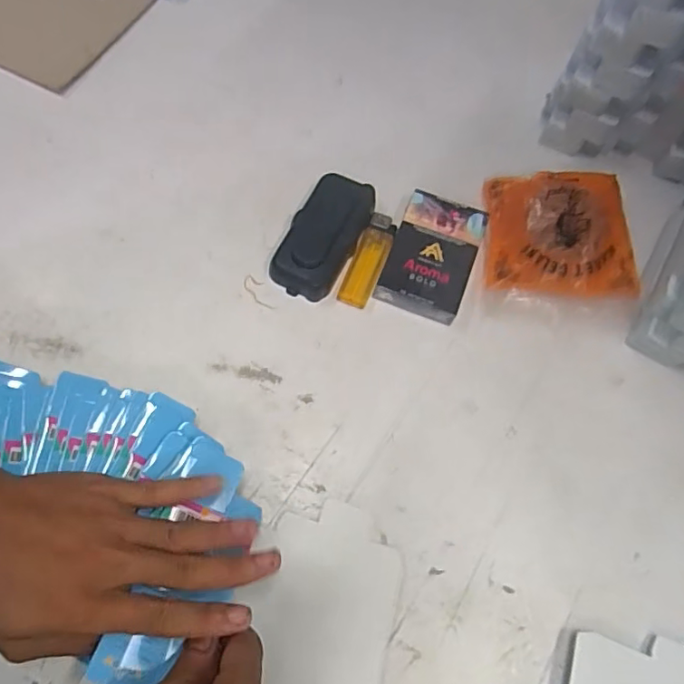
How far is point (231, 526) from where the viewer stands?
28.2cm

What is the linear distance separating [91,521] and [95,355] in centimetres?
14.1

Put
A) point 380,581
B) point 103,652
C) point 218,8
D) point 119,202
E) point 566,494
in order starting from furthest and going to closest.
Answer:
1. point 218,8
2. point 119,202
3. point 566,494
4. point 380,581
5. point 103,652

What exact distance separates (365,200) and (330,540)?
25.7 centimetres

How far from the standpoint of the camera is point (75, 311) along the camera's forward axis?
0.391 meters

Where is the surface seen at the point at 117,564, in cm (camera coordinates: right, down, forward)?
(-12.1, 11.7, 27.3)

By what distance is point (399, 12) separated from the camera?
571mm

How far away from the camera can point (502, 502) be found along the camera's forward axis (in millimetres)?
382

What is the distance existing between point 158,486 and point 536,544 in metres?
0.242

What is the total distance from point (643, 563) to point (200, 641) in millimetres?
277

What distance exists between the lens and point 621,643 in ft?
1.149

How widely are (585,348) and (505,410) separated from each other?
3.11 inches

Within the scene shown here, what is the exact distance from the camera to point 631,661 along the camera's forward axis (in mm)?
345

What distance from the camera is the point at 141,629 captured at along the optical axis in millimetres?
264

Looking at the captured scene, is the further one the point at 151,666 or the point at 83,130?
the point at 83,130

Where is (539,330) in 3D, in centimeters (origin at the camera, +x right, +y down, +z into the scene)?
(13.7, -0.9, 42.5)

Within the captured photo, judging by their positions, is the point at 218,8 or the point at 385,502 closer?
the point at 385,502

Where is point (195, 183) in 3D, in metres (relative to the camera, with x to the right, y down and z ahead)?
(-0.130, -0.136, 0.456)

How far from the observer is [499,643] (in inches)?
13.59

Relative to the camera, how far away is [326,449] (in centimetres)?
37.6

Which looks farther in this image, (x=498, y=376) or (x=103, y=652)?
(x=498, y=376)

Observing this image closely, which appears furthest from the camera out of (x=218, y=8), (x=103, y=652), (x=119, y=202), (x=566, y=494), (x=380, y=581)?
(x=218, y=8)

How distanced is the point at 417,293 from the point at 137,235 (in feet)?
0.743
